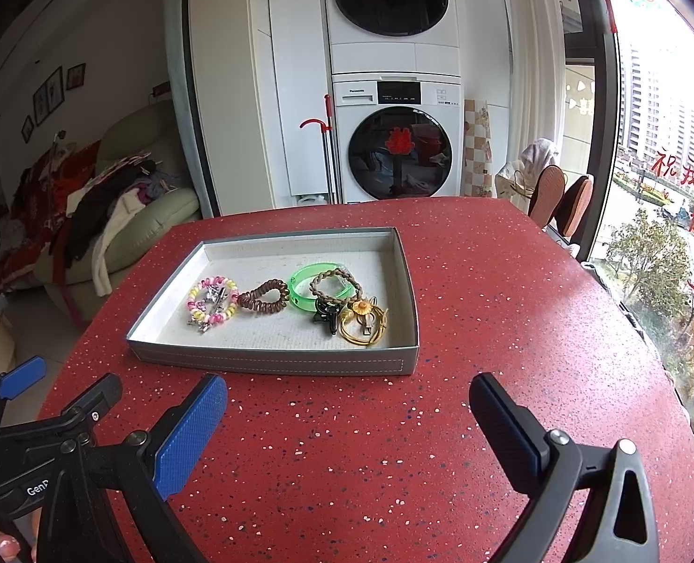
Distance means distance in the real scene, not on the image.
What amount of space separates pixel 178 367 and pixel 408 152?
129.1 cm

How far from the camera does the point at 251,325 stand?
28.8 cm

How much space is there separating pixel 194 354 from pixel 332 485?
0.162 meters

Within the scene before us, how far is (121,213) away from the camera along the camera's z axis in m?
0.895

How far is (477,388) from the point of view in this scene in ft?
0.288

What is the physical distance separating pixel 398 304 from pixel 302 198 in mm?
1283

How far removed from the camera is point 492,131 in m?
1.244

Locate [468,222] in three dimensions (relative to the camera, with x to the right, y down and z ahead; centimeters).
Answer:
(20.9, -10.3, 46.4)

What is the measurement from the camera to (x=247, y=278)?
359mm

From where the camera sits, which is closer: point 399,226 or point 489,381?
point 489,381

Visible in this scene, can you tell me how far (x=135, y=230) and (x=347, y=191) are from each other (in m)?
0.973

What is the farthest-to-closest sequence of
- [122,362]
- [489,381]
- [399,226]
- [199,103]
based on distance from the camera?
1. [199,103]
2. [399,226]
3. [122,362]
4. [489,381]

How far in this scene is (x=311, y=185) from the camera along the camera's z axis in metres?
1.416

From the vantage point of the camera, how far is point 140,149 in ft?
3.912

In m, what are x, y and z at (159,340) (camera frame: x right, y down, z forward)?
(-0.216, 0.065, 0.278)

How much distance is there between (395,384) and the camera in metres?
0.224
